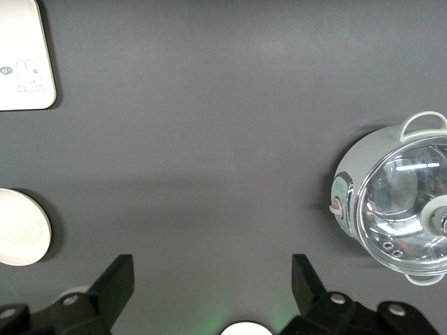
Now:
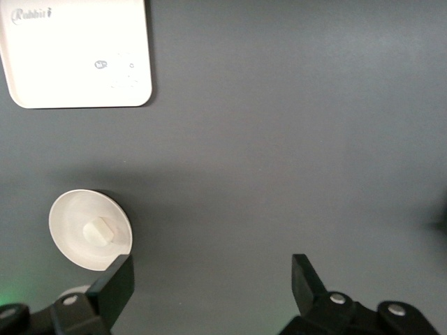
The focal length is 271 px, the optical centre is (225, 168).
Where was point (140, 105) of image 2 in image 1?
[46, 108]
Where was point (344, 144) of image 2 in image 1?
[230, 137]
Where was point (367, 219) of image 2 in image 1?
[258, 203]
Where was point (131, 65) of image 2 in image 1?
[35, 71]
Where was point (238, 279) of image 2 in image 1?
[153, 265]
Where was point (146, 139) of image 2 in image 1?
[56, 139]
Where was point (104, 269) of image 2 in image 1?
[26, 264]
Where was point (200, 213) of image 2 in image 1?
[111, 206]
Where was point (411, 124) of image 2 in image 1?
[283, 117]
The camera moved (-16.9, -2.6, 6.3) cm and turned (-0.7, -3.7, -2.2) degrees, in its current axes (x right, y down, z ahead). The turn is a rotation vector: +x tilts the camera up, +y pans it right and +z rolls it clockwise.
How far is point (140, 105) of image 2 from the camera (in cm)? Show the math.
Same point in image 1: (46, 108)
Lens distortion: small
With the camera's turn undone = (46, 108) rotated by (0.7, 3.7, 2.2) degrees = (72, 101)
Disparity in x = 72 - 140 = -68 px
Pixels from centre = 72 - 225 = -153 px
Depth = (focal length * move right - pixels from centre * move ahead) / disparity = (271 * (-16.9) - (-153) * 6.3) / (-68) = (-4579.9 - (-963.9)) / (-68) = -3616 / (-68) = 53.2 cm
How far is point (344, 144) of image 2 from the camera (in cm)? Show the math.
Same point in image 1: (230, 137)
Lens distortion: small
With the camera's turn undone = (230, 137) rotated by (0.7, 3.7, 2.2) degrees = (249, 134)
Disparity in x = 249 - 344 = -95 px
Pixels from centre = 249 - 225 = 24 px
Depth = (focal length * move right - pixels from centre * move ahead) / disparity = (271 * (-16.9) - 24 * 6.3) / (-95) = (-4579.9 - 151.2) / (-95) = -4731.1 / (-95) = 49.8 cm
